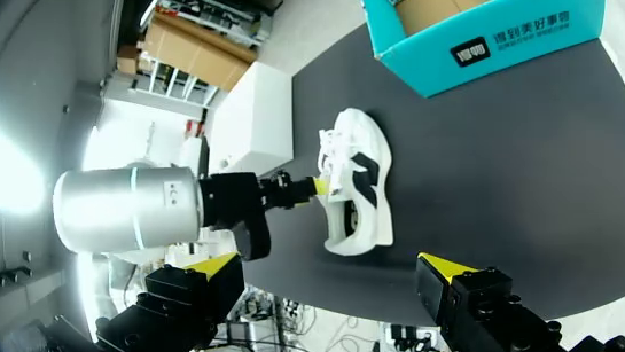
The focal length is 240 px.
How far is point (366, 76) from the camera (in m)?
0.533
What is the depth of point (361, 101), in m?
0.533
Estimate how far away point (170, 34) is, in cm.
242.1
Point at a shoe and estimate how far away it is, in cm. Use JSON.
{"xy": [358, 194], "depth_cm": 40.5}
